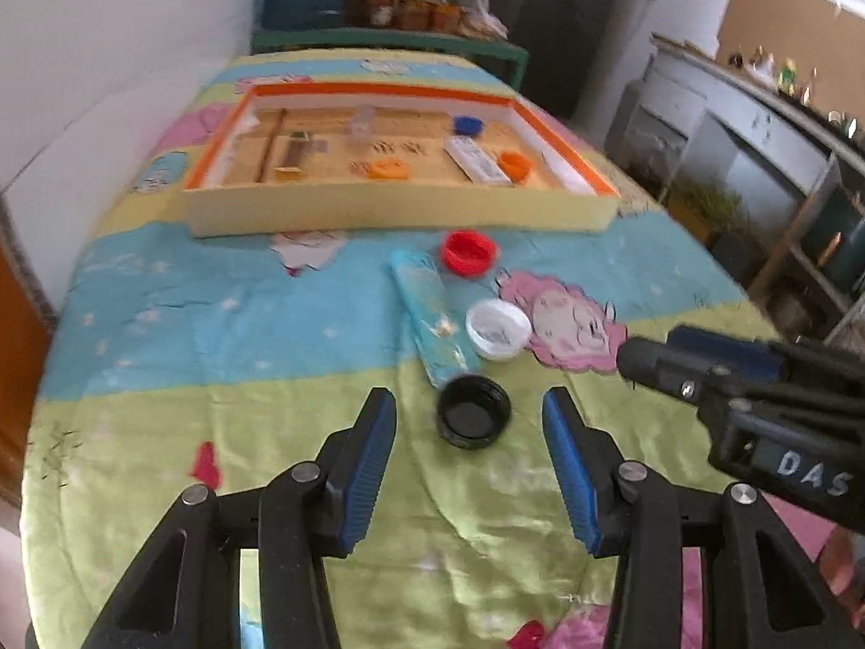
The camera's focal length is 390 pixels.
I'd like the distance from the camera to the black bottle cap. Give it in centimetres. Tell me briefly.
Close to 15.7 centimeters.
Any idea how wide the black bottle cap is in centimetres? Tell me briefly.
Around 3.0 centimeters, I'd say.
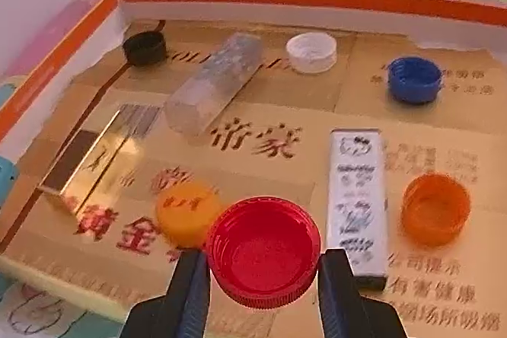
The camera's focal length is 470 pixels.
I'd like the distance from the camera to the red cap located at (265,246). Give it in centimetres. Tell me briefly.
Close to 12.9 centimeters.
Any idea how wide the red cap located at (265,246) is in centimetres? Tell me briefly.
Around 3.1 centimeters, I'd say.
